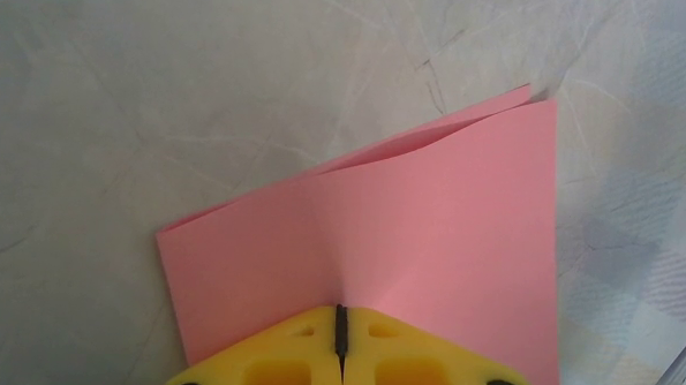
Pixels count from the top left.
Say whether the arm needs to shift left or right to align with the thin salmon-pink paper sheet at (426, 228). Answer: right
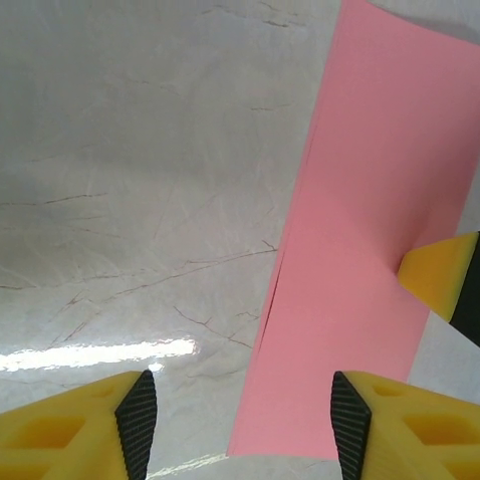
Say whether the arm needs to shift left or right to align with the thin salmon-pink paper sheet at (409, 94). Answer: right
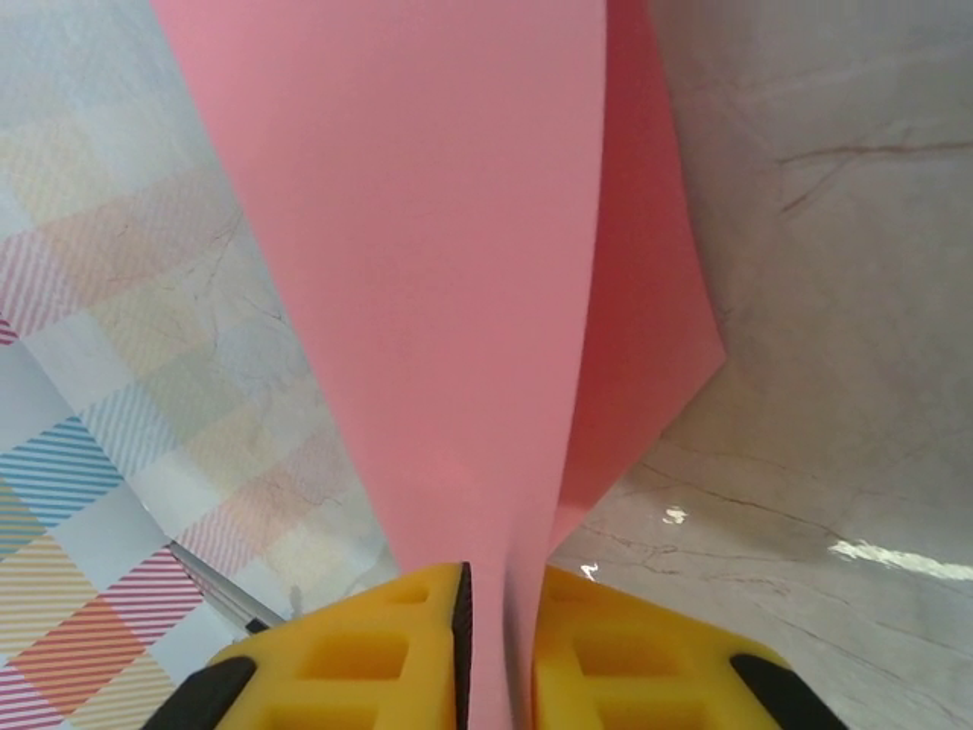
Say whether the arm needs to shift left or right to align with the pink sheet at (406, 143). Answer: left
